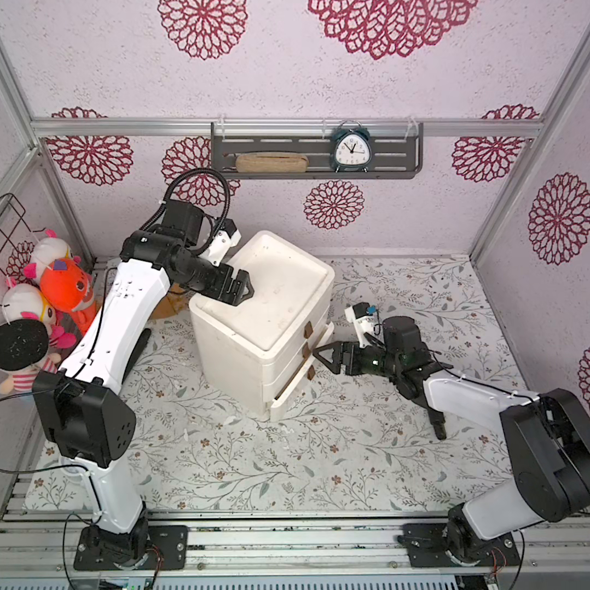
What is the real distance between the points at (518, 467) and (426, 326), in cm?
62.5
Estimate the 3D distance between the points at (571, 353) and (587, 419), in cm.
51.5
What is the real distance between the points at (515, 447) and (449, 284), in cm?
76.7
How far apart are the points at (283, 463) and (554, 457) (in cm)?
52.0
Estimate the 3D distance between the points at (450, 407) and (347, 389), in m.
0.359
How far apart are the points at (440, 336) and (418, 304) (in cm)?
11.0
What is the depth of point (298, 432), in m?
0.903
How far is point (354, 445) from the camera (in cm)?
88.2
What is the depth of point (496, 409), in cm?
52.4
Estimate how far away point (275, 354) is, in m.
0.738
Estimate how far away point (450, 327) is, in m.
1.086
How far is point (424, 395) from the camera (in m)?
0.670
